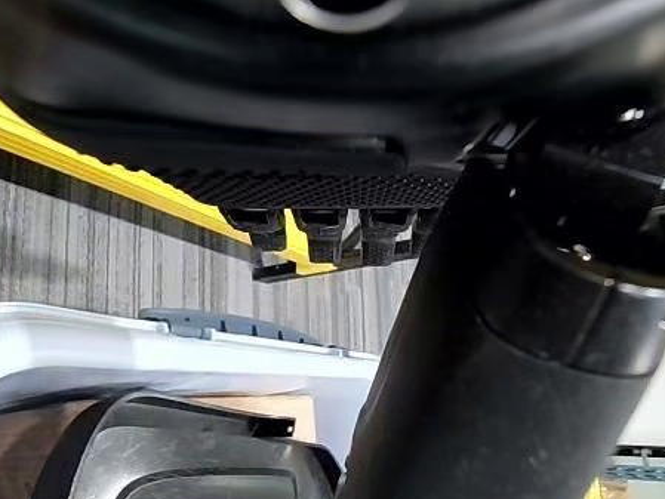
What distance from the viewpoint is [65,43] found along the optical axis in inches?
1.99

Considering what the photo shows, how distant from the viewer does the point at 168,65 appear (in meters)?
0.051

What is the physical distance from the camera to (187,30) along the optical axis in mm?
48

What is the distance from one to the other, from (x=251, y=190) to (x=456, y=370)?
0.177 ft

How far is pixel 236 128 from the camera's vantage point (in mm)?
58

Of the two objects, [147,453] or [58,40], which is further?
[147,453]

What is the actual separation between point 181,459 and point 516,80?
0.980 feet

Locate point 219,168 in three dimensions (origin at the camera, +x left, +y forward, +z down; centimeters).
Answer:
(1.6, 6.7, -1.1)

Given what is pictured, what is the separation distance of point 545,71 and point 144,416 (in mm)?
285

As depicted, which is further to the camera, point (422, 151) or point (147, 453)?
point (147, 453)

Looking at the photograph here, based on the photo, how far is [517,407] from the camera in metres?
0.050

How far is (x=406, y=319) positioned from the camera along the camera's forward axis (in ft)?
0.195

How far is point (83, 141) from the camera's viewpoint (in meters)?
0.064

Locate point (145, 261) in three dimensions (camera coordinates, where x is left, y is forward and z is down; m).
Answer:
(0.278, 0.699, 0.021)

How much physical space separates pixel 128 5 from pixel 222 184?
0.040 meters

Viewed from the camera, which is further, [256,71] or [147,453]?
[147,453]

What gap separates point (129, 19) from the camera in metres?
0.048

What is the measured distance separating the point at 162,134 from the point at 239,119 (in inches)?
0.44

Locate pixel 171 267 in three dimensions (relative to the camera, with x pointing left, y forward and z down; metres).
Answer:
(0.250, 0.725, 0.031)

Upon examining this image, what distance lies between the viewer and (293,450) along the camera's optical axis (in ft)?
1.081
